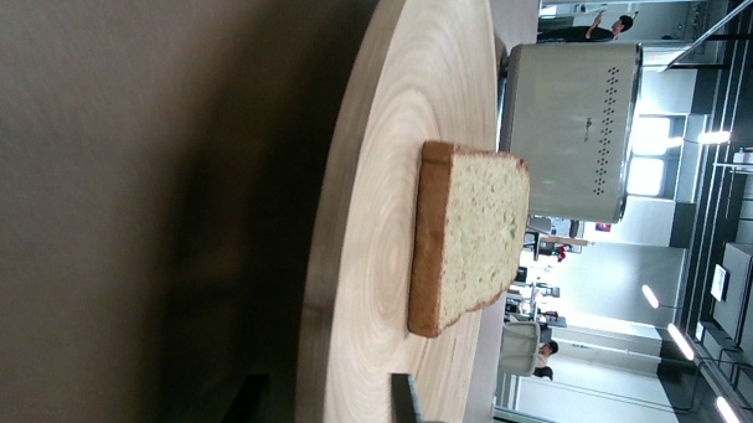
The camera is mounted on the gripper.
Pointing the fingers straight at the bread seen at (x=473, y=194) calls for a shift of 7.2 centimetres right and 6.7 centimetres up.
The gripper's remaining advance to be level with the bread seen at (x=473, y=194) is 10.5 centimetres.
